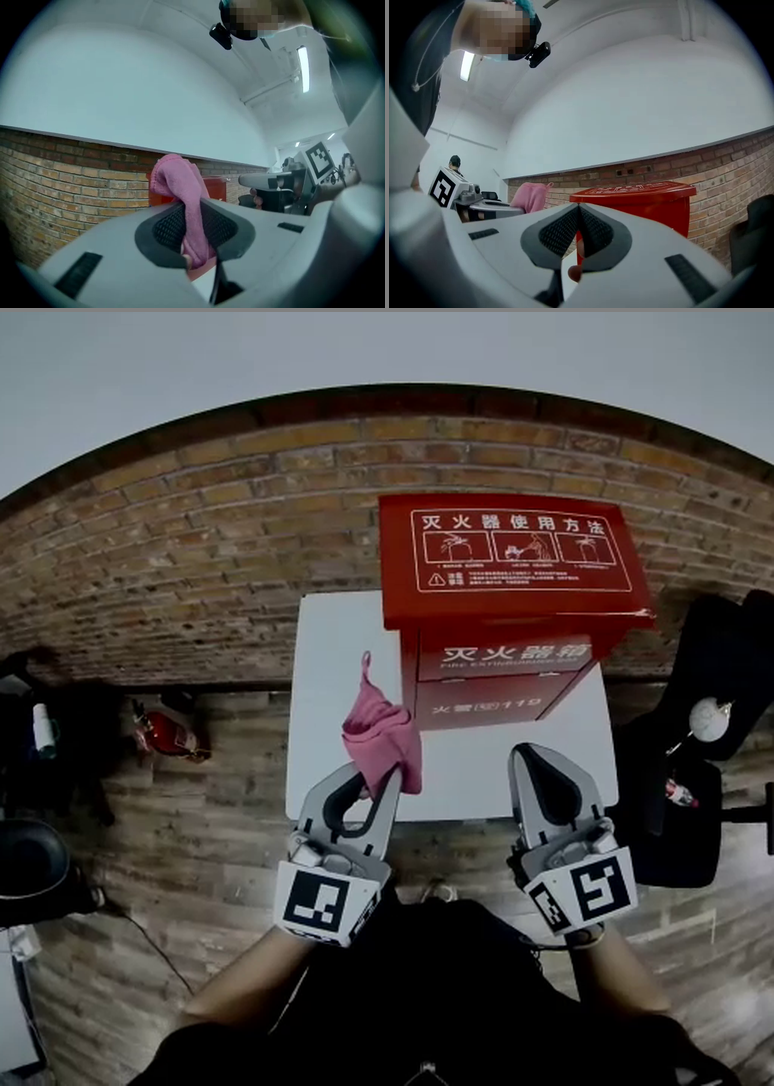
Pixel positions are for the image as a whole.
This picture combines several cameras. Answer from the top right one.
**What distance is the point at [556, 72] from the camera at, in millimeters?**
Depth: 1320 millimeters.

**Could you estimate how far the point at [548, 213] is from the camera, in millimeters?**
It's about 80 millimeters away.

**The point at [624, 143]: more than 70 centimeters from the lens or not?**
No

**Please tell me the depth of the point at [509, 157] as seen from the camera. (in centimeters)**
About 151.7 centimeters.

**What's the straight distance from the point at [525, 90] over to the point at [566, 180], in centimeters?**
Looks like 211.2 centimeters.

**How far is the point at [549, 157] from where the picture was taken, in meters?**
0.816 meters, roughly.

